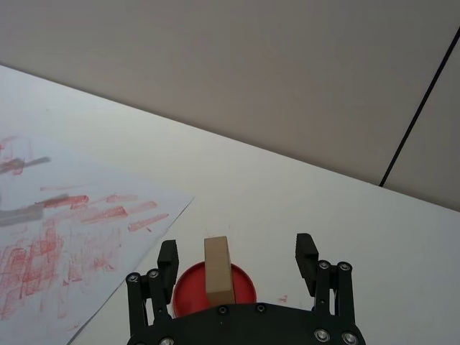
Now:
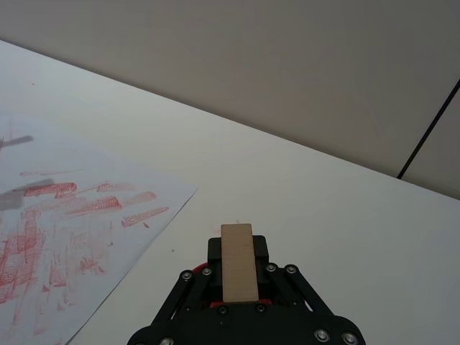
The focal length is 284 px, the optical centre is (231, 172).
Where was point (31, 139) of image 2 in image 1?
[49, 160]
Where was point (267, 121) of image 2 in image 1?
[258, 136]
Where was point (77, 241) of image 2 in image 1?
[91, 244]
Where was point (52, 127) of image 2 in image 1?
[66, 148]
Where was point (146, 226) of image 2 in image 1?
[149, 230]
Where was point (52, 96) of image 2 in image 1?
[65, 120]
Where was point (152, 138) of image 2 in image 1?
[154, 155]
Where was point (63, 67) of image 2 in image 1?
[74, 94]
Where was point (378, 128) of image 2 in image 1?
[357, 139]
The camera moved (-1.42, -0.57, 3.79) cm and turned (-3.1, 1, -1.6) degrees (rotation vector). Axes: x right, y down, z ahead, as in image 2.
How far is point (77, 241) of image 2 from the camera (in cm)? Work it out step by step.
Same point in image 1: (91, 244)
Lens distortion: small
Corrected for the turn = (91, 244) rotated by (3.1, -1, 1.6) degrees = (85, 224)
Shift in y = 224 - 241 = -17 px
Pixels from centre = 224 - 172 = 52 px
Depth = (focal length × move down - pixels from centre × move ahead) / shift = (284 × (-0.57) - 52 × 3.79) / (-17) = (-161.88 - 197.08) / (-17) = -358.96 / (-17) = 21.1 cm
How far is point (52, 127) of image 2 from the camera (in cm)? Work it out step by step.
Same point in image 1: (66, 148)
Lens distortion: small
Corrected for the turn = (66, 148) rotated by (3.1, -1, 1.6) degrees = (59, 127)
Shift in x = 59 - 52 = 7 px, too small to triangulate
Depth ≈ 33.0 cm
